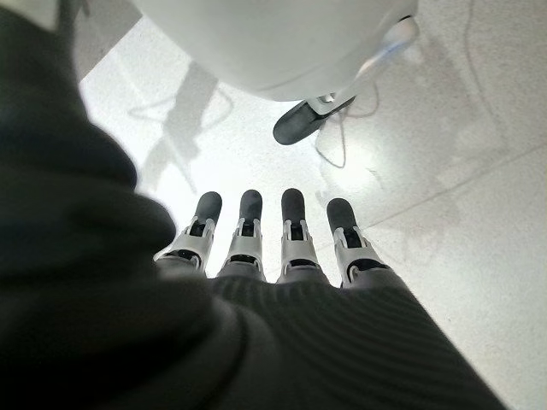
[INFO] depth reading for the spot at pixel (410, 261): 55.6 cm
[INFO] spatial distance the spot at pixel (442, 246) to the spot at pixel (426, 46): 39.2 cm
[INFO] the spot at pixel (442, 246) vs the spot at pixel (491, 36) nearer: The spot at pixel (491, 36)
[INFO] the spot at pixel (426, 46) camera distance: 45.7 cm
